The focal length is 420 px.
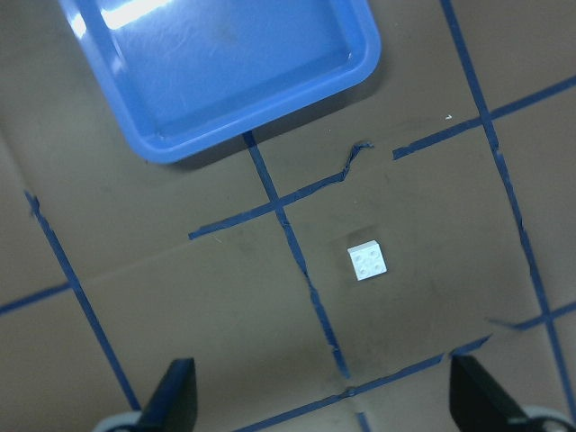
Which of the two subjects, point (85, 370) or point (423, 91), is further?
point (85, 370)

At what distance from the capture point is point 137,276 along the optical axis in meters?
0.457

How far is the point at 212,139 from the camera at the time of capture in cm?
40.7

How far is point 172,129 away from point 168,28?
0.329 feet

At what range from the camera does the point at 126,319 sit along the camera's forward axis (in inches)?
18.27

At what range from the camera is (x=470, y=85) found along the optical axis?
1.421 ft

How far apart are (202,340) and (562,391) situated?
0.427 m

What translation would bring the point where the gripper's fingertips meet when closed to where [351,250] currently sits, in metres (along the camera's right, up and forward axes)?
(0.052, 0.019, 0.291)

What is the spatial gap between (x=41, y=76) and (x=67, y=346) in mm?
295

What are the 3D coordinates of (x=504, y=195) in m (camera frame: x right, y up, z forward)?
(0.229, 0.019, 0.451)

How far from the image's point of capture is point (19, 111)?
16.90 inches

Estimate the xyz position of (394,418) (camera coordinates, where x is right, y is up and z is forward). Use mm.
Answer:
(119, -241, 488)

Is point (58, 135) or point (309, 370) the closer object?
point (58, 135)

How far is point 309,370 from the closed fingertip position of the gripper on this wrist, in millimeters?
340

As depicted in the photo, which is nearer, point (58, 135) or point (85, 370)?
point (58, 135)

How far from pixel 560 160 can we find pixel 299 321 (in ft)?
1.094

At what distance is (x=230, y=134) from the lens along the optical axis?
407 mm

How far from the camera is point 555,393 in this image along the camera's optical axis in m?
0.487

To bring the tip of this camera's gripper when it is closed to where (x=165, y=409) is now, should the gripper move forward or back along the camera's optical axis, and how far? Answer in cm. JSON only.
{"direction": "back", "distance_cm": 4.7}

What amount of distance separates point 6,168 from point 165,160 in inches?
7.07

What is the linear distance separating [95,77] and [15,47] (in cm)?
8.6

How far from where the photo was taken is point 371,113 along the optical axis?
43.6 centimetres

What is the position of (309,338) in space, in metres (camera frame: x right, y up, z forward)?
(0.018, -0.143, 0.472)

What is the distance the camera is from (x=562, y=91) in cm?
43.5

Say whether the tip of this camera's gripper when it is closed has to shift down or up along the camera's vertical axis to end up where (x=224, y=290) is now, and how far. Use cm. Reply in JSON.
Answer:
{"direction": "down", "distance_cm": 2.5}
